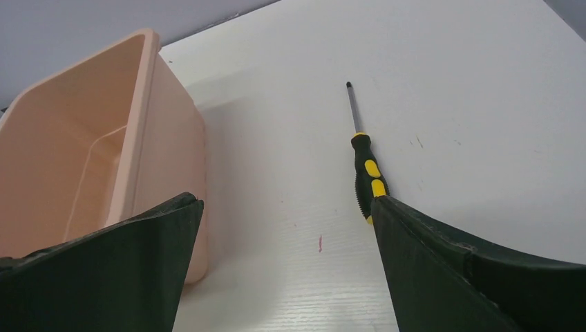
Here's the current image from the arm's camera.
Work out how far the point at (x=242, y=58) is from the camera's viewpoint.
50.3 cm
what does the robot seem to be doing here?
it looks like it's reaching to pick up a screwdriver, maybe to put it in the bin.
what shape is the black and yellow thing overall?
long and thin
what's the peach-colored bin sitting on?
a white table
